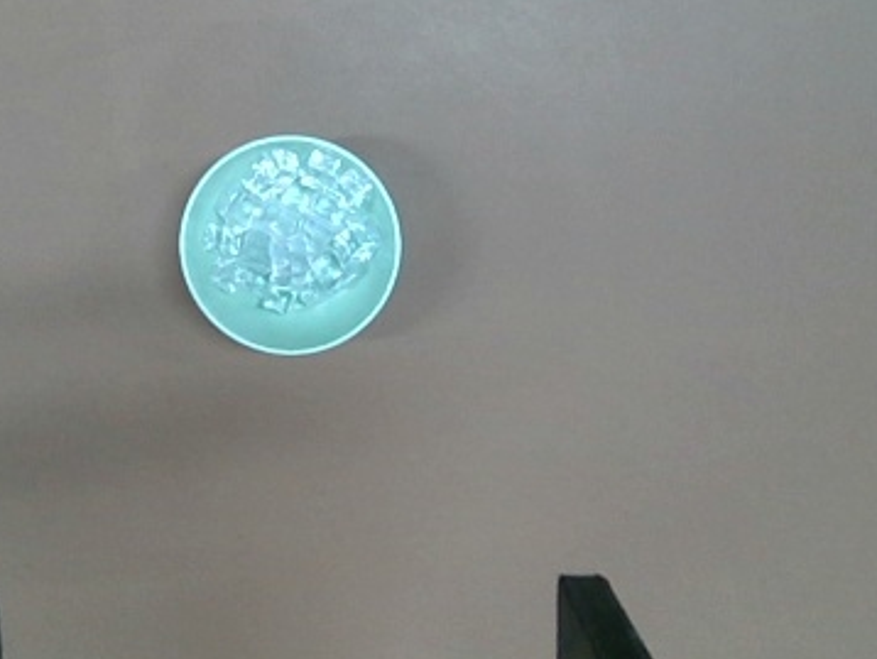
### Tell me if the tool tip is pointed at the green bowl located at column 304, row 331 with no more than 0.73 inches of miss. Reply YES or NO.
NO

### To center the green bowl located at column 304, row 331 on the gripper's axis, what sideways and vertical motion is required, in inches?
left by 0.3 and down by 1.6

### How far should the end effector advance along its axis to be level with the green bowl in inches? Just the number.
17.1

